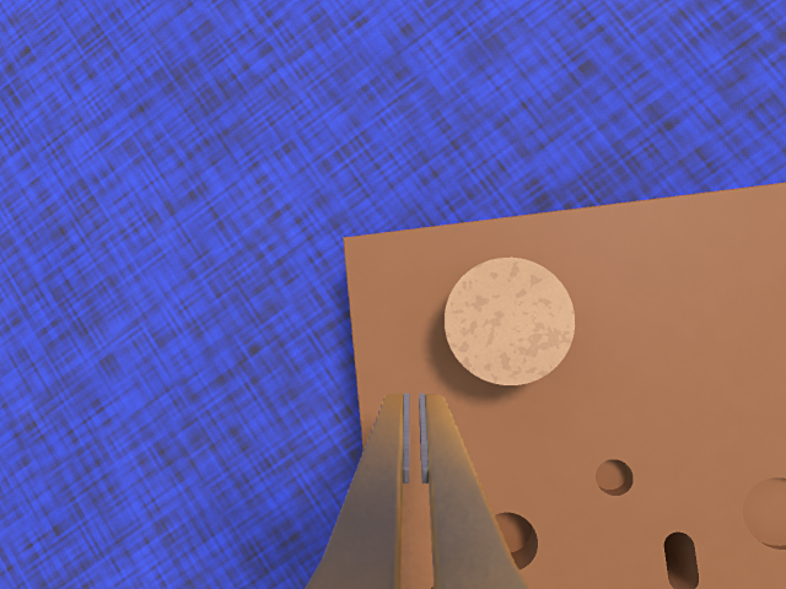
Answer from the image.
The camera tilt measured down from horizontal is 82°.
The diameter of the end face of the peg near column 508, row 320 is 0.04 metres.
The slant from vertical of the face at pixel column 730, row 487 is 90°.
